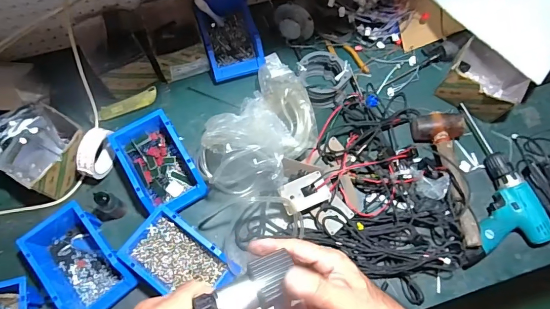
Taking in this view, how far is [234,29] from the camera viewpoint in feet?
2.853

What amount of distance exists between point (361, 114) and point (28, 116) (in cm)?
64.5

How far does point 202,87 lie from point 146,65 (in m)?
0.128

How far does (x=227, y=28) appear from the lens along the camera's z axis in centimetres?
86.9

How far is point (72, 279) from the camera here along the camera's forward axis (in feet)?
2.324

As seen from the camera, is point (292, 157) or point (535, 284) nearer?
point (292, 157)

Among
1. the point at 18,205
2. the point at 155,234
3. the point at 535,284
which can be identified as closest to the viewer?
the point at 155,234

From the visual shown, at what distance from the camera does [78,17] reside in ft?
2.506

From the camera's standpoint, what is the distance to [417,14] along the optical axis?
2.834ft

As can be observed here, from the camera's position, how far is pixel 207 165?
0.766m

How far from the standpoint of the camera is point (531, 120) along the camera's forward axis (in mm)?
850

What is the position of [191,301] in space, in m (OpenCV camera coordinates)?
(-0.076, 0.134, 0.352)

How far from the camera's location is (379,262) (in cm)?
72.8

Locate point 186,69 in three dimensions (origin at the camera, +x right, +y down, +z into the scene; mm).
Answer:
(-188, -181, 823)

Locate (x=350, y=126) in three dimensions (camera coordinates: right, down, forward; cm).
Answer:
(15.6, -5.8, 80.2)

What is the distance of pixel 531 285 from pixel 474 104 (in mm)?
1011

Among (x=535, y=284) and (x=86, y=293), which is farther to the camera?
(x=535, y=284)

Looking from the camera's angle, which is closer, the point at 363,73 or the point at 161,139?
the point at 161,139

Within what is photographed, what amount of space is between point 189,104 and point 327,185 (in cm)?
35.0

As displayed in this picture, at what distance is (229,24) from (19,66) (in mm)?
434

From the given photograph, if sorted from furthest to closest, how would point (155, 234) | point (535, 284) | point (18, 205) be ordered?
point (535, 284)
point (18, 205)
point (155, 234)

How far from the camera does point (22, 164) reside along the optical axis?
2.290 ft

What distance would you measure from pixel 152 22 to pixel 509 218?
0.839 metres
